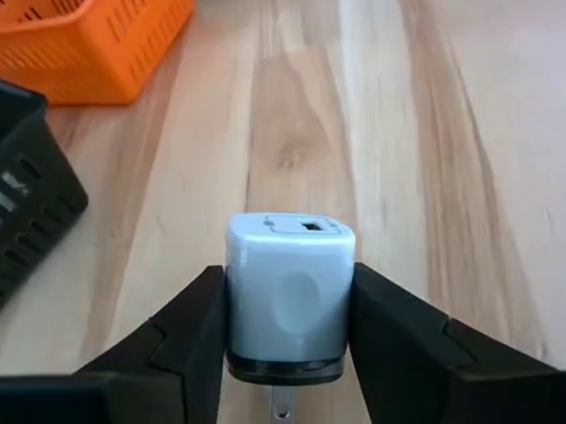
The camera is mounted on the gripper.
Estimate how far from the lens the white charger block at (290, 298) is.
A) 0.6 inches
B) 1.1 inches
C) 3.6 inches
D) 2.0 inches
C) 3.6 inches
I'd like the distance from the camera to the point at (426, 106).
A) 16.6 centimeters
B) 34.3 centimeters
A) 16.6 centimeters
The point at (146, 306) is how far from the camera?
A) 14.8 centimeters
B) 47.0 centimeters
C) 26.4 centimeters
A) 14.8 centimeters
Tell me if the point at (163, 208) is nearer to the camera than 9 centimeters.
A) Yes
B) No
B) No
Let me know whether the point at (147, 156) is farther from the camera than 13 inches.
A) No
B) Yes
A) No
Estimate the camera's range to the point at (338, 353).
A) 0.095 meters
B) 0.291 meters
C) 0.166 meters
A) 0.095 meters
